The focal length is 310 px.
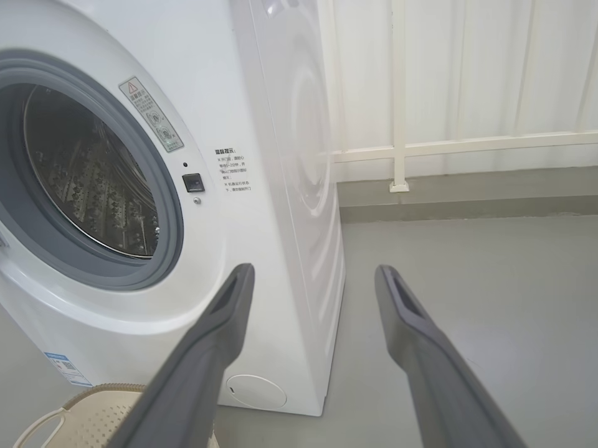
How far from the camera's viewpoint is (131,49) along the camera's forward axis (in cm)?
29.2

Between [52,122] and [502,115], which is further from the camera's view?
[502,115]

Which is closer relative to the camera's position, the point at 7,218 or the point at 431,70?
the point at 7,218

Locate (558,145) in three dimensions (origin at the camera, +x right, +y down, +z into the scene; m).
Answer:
(0.921, -0.281, 1.054)

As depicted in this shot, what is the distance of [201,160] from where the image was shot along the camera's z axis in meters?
0.350

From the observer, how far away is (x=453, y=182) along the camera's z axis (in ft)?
4.001

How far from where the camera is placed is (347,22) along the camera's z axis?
1.072 metres

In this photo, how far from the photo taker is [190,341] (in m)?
0.073

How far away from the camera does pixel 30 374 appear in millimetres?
746

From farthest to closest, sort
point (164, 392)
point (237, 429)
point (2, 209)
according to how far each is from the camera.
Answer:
point (237, 429), point (2, 209), point (164, 392)

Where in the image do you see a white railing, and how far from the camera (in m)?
[499,140], 1.095 m

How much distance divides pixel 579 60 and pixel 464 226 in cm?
63.3

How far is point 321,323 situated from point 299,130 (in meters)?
0.333

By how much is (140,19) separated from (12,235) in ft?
1.433

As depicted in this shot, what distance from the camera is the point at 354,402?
0.558 meters

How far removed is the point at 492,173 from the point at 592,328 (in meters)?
0.775

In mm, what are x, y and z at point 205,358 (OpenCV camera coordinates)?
(-22, 31, 68)

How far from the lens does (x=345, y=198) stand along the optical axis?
1255 millimetres
